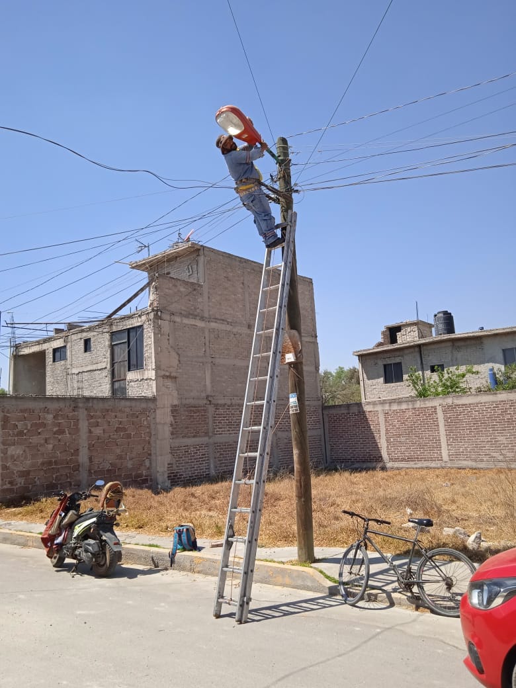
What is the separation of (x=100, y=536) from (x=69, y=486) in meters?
8.66

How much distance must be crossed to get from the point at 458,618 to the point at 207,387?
16334mm

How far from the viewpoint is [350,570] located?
22.1 ft

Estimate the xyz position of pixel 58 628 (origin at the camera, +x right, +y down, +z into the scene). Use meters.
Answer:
(-2.12, 3.02, 5.70)

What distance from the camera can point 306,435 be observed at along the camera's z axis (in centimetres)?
832

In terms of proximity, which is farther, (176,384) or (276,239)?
(176,384)

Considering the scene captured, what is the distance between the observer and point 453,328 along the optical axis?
36.5 metres

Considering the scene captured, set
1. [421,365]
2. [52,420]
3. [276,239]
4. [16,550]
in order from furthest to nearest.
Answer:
1. [421,365]
2. [52,420]
3. [16,550]
4. [276,239]

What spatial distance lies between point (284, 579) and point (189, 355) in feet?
47.0

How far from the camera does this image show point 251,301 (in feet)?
80.1

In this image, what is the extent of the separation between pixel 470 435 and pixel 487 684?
19108mm

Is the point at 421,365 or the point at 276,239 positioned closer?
the point at 276,239

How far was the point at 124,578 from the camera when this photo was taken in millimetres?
8086

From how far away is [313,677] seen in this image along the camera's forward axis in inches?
173

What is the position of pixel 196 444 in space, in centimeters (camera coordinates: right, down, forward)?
(-237, 388, 2077)

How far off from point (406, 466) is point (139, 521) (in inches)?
572

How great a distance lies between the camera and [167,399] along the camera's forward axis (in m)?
19.9

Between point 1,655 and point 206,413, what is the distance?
53.9 feet

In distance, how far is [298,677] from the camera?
14.4 feet

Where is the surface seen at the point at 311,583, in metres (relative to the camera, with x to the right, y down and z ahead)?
(0.72, 3.18, 7.12)

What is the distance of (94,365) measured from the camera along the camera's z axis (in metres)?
22.9

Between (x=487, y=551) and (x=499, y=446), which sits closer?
(x=487, y=551)

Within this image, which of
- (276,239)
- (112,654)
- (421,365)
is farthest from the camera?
(421,365)
